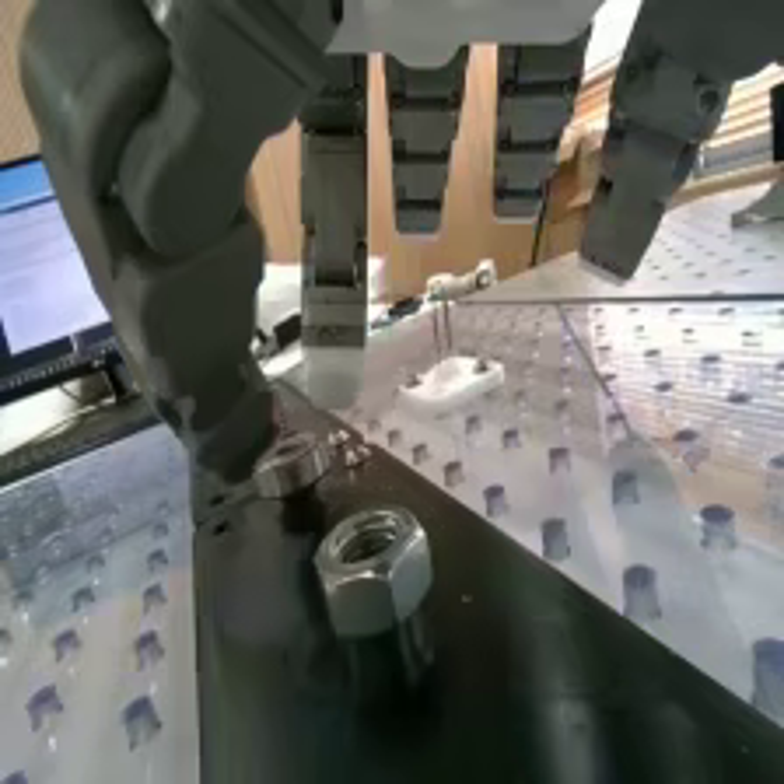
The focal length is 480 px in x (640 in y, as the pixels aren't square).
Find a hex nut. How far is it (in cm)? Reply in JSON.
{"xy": [376, 568], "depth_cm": 7.6}
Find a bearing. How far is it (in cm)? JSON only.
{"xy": [292, 463], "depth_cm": 13.5}
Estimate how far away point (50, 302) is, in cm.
89.4
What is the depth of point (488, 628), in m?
0.09
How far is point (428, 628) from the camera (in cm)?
8.7
